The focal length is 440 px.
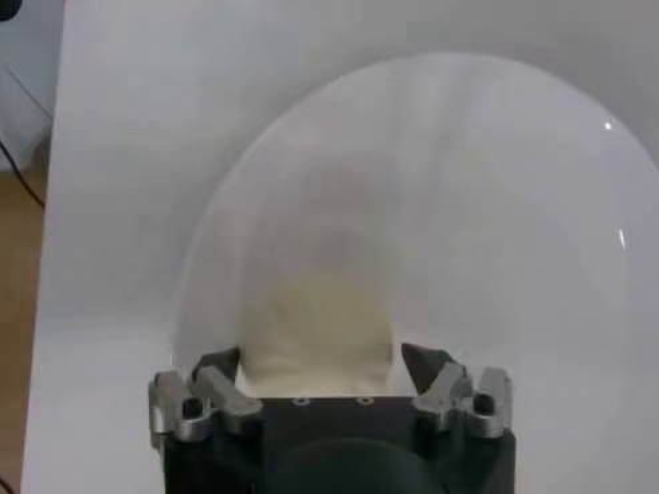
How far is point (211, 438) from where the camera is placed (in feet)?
0.46

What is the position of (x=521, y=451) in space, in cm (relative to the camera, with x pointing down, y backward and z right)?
(12.6, -27.6, 11.8)

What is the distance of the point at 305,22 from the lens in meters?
0.24

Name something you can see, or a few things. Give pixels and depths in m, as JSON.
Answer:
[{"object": "plate", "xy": [514, 240], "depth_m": 0.270}]

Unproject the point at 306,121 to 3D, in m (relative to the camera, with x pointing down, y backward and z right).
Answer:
(-0.064, -0.228, -0.012)

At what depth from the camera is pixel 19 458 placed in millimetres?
872

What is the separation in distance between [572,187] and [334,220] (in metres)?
0.15

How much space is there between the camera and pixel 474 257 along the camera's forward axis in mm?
265

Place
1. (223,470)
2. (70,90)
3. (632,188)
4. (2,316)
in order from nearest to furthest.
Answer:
(223,470), (70,90), (632,188), (2,316)

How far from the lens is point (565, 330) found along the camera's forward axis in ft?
0.92

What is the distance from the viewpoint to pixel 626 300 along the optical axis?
285 mm

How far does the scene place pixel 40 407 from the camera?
0.22 meters

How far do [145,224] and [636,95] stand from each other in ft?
1.02

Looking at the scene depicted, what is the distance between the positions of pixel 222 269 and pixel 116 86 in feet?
0.36

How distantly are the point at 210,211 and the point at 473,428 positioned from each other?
14.8 centimetres

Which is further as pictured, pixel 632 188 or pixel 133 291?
pixel 632 188

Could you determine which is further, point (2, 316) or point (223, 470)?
point (2, 316)

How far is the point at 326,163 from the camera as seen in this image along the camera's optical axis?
0.24 m
